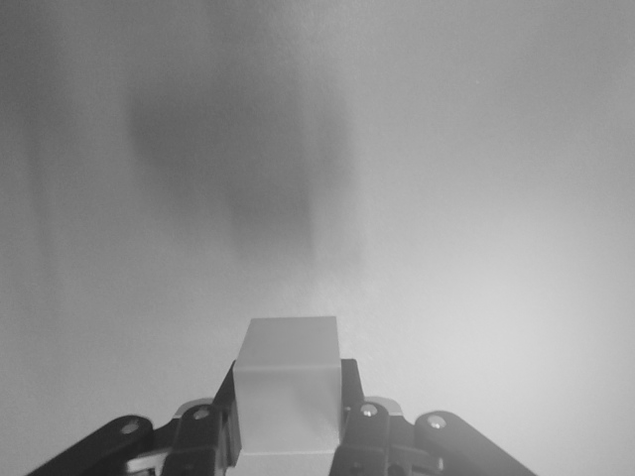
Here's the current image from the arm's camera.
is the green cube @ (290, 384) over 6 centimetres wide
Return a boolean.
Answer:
false
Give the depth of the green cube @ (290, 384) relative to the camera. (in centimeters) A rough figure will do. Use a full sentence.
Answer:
Measured from the camera, the green cube @ (290, 384) is 13 centimetres away.
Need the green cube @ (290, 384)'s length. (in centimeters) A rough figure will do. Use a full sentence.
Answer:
The object referred to as the green cube @ (290, 384) is roughly 5 centimetres long.
